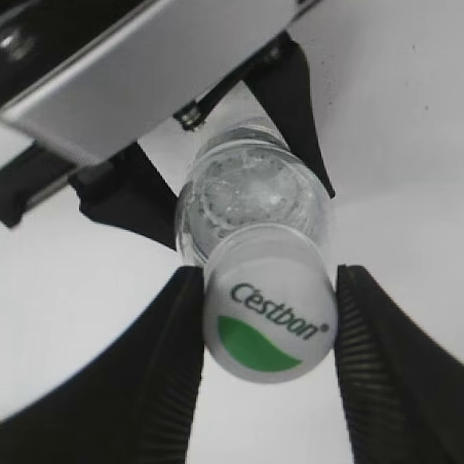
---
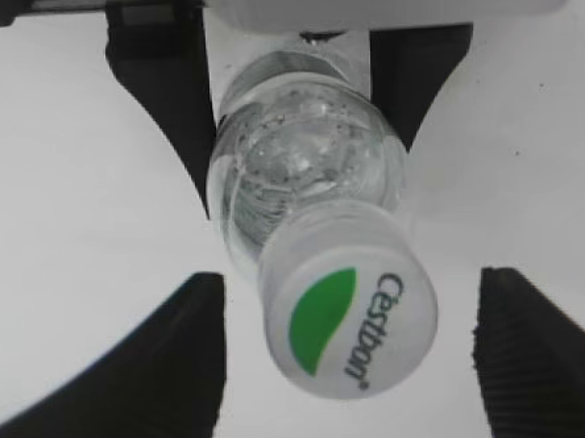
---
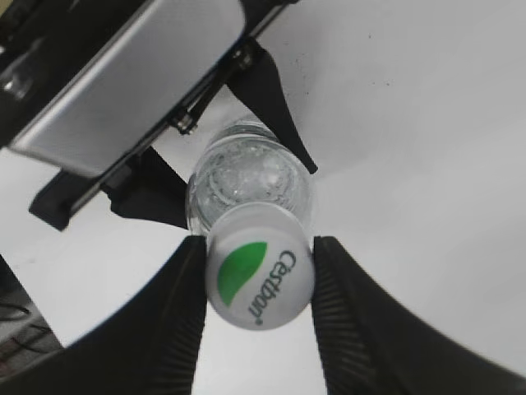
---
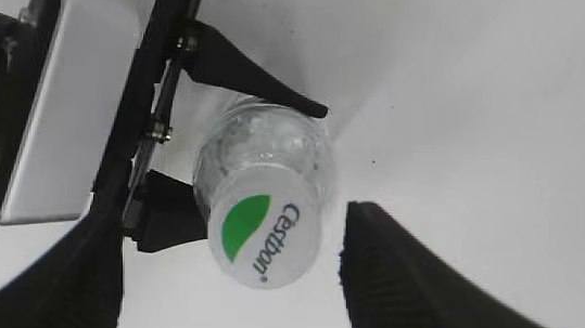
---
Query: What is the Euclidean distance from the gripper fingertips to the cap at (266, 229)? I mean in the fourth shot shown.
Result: 0.8 inches
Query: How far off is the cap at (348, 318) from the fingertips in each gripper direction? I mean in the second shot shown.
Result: 0.1 inches left; 0.2 inches up; 0.3 inches back
